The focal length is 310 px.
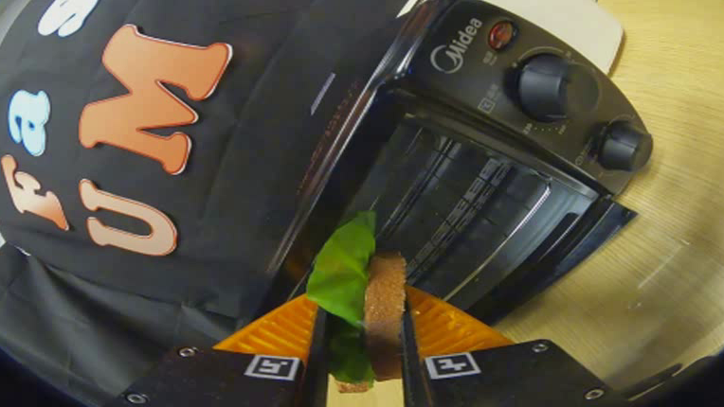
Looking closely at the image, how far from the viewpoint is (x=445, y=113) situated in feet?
0.359

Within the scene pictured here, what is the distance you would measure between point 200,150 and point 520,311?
2.156ft

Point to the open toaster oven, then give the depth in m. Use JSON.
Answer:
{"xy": [507, 145], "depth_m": 0.121}

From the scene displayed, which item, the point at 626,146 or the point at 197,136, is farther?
the point at 197,136

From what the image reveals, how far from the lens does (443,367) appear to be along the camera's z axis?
0.069m

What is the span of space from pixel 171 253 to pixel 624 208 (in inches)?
36.69

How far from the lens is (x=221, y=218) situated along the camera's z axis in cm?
70.8

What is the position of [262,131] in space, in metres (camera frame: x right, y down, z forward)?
(-0.205, -0.169, 0.601)

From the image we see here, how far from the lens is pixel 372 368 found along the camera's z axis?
106mm

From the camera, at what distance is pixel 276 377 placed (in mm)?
65

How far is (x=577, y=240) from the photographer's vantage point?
164mm

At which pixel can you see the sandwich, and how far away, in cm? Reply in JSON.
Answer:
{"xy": [366, 296], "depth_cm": 11.1}

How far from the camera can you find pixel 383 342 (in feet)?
0.336

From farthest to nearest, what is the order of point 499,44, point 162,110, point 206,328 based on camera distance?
point 206,328 → point 162,110 → point 499,44

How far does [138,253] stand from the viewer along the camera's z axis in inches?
28.33

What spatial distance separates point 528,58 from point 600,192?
0.361ft

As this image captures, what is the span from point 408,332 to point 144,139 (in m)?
0.712

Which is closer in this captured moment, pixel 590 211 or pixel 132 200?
pixel 590 211

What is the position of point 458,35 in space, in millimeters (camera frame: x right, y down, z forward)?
(35, -69, 93)
